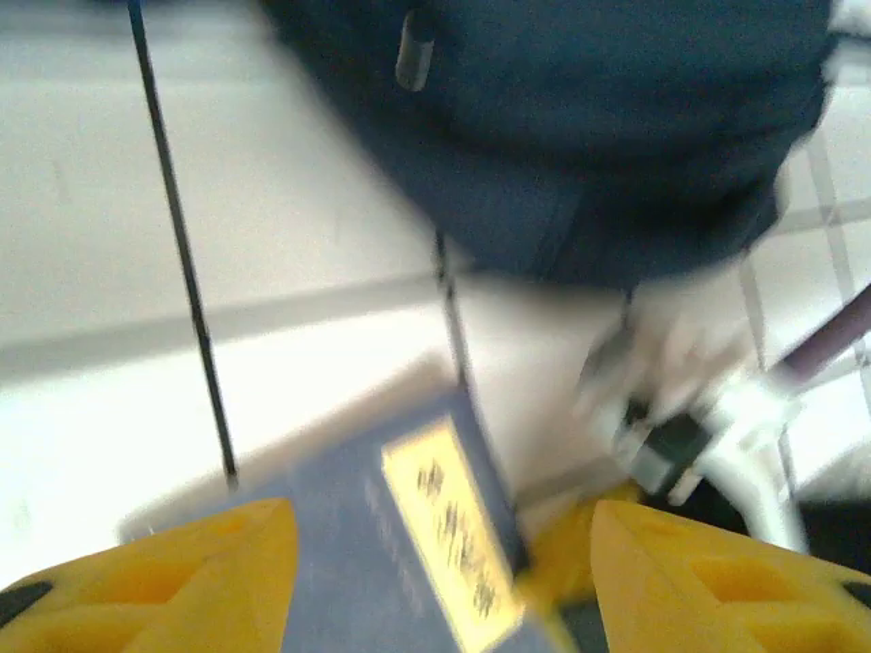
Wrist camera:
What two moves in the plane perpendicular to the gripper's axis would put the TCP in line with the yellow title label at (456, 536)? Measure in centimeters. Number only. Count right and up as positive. (0.8, -10.3)
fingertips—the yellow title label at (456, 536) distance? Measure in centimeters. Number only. 13.9
